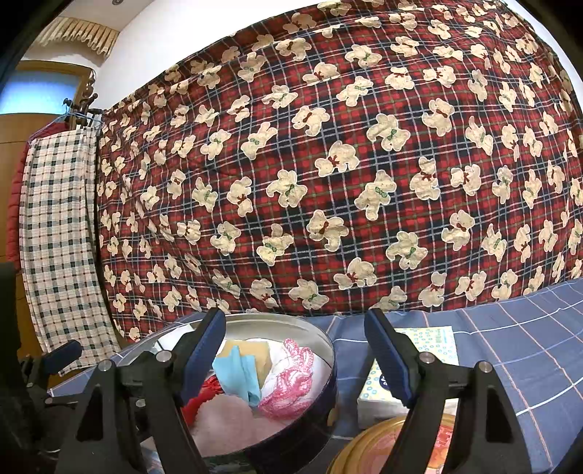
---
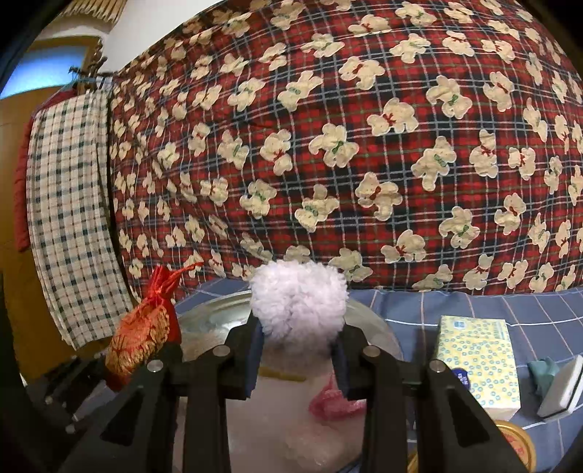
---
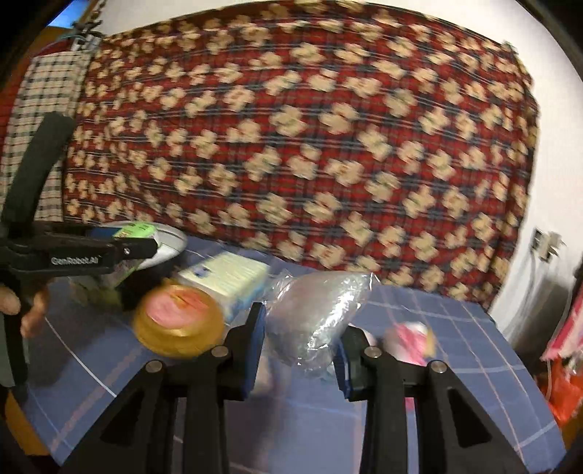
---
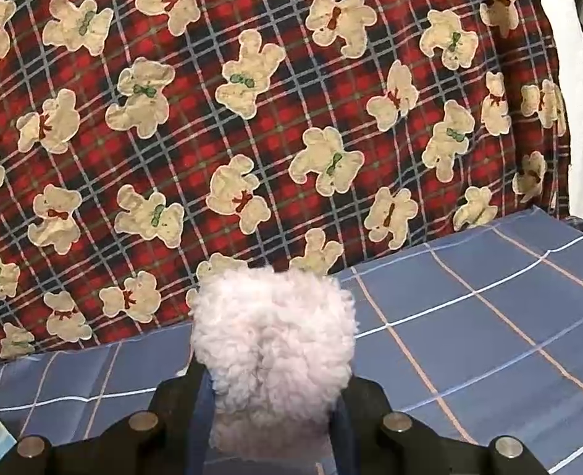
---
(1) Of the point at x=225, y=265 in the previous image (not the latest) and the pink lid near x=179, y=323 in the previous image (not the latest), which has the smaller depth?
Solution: From the camera's viewpoint, the closer of the point at x=225, y=265 in the previous image (not the latest) and the pink lid near x=179, y=323 in the previous image (not the latest) is the pink lid near x=179, y=323 in the previous image (not the latest).
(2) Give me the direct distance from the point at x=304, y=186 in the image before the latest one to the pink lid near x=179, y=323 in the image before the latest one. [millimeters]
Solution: Measured point to point, the point at x=304, y=186 in the image before the latest one and the pink lid near x=179, y=323 in the image before the latest one are 388 mm apart.
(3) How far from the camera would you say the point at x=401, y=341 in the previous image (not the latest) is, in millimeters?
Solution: The distance from the camera to the point at x=401, y=341 in the previous image (not the latest) comes out to 220 mm.
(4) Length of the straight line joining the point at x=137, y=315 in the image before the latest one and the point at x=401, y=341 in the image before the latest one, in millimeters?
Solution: The distance from the point at x=137, y=315 in the image before the latest one to the point at x=401, y=341 in the image before the latest one is 309 mm.
